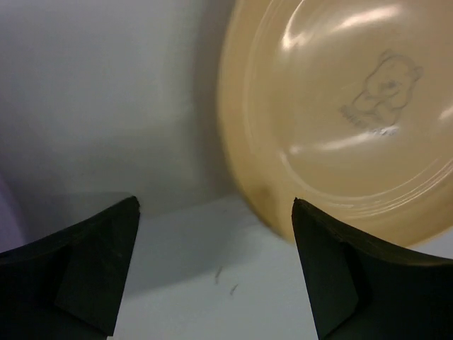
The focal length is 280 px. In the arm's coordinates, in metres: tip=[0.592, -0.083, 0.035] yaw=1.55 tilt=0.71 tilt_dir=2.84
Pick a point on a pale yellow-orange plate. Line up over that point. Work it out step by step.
Pale yellow-orange plate: at (335, 88)
Spot straight below the gripper: (214, 201)
Error right in the picture ~ 0.069 m
Error up in the picture ~ 0.061 m
Picture right, in the arm's axes = (cos(yaw), sin(yaw)) = (cos(1.55), sin(1.55)) = (0.021, 1.000)
Picture up, in the arm's axes = (-sin(yaw), cos(yaw)) = (-1.000, 0.021)
Move = error right * picture right + error up * picture up = 0.069 * (0.021, 1.000) + 0.061 * (-1.000, 0.021) = (-0.060, 0.070) m
Goal = tip + move = (0.592, -0.083) + (-0.060, 0.070) = (0.532, -0.013) m
Distance to move = sqrt((-0.060)**2 + 0.070**2) = 0.092 m
Lined up before moving (within 0.02 m)? 0.092 >= 0.02, so no
